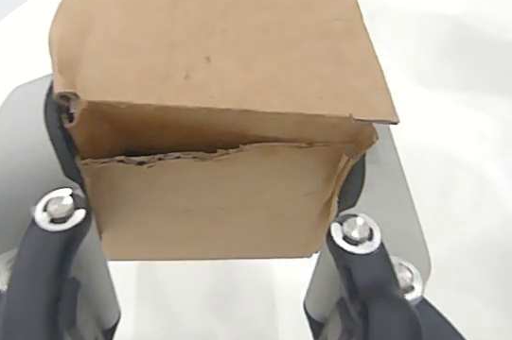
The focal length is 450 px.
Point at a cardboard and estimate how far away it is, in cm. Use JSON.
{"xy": [218, 78], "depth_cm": 10.1}
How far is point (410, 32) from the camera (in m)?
0.435
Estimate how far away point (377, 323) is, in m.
0.071
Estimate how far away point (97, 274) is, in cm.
8.7
